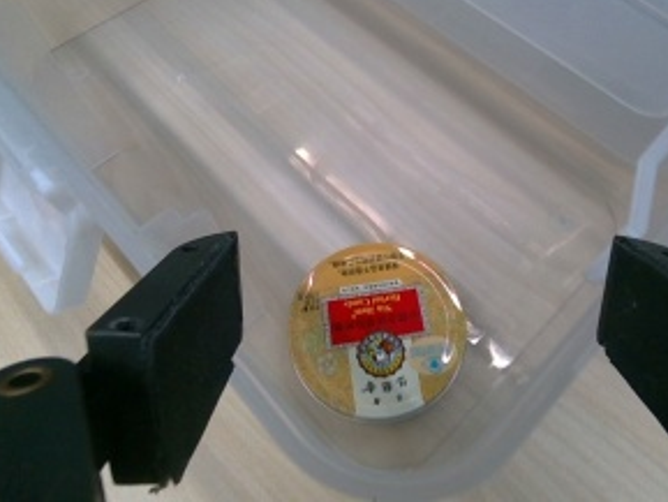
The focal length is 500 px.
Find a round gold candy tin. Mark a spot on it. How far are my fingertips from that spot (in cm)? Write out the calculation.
Where the fingertips would meet: pixel (411, 253), depth ~ 11.2 cm
Round gold candy tin: pixel (377, 313), depth ~ 19.5 cm
Forward = object depth - fingertip depth = 19.5 - 11.2 = 8.3 cm
Right of the fingertips ~ -0.6 cm
Down from the fingertips ~ 2.8 cm
Straight-line distance = sqrt(forward**2 + right**2 + down**2) = sqrt(8.3**2 + (-0.6)**2 + 2.8**2) = 8.8 cm
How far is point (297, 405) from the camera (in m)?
0.207
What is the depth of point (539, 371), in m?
0.215
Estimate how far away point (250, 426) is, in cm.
20.3
